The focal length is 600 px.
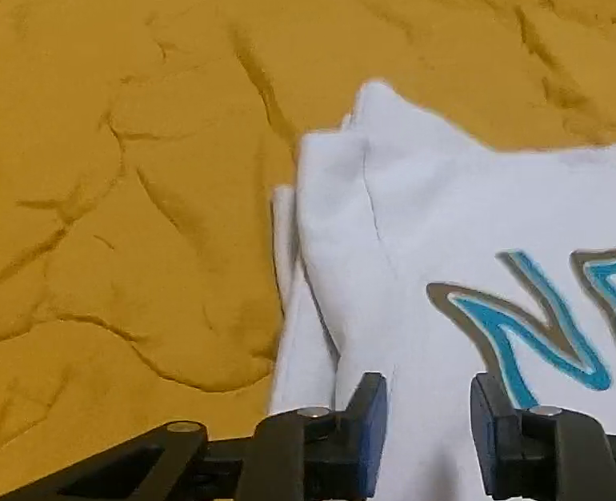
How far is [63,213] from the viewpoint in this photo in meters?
0.277

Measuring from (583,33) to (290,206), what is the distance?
1.729ft

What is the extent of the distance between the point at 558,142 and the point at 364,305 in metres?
0.281

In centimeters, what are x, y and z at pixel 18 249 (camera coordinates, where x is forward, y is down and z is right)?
(25.5, 0.0, -13.7)

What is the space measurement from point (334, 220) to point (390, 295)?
2.01 inches

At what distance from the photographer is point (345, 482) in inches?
3.92

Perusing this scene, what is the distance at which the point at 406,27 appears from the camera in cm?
52.7

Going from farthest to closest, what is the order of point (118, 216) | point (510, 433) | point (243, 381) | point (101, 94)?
point (101, 94) > point (118, 216) > point (243, 381) > point (510, 433)

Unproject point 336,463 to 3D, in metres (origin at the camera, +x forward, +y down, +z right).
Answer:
(0.099, 0.037, 0.004)

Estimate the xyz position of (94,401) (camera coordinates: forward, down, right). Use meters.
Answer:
(0.213, 0.056, -0.083)

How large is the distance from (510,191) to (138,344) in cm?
20.4

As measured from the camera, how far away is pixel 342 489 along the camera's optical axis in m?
0.100

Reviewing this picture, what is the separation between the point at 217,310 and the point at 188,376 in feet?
0.121

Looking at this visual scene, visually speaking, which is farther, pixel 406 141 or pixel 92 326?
pixel 406 141

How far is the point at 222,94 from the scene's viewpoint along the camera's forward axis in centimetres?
37.5

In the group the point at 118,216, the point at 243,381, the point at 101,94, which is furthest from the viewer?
the point at 101,94

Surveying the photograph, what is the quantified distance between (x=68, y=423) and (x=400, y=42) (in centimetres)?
41.7

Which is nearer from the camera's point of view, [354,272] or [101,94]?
[354,272]

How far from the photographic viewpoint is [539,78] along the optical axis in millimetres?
515

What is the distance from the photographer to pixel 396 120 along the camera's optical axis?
1.111ft

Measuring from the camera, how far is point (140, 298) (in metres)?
0.253

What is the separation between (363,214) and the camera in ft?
0.908

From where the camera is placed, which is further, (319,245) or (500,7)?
(500,7)
